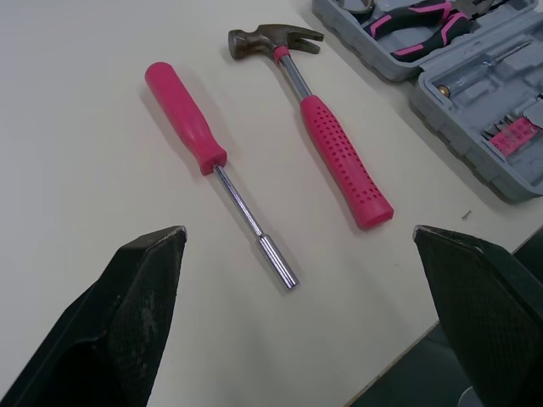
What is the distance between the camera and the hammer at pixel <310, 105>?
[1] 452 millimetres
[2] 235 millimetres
[2]
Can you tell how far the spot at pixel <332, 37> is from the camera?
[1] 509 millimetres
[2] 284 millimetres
[2]
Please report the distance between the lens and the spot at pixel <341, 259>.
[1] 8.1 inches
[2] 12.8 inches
[1]
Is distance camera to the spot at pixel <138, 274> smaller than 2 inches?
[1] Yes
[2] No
[2]
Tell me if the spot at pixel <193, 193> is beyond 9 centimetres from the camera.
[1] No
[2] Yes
[2]
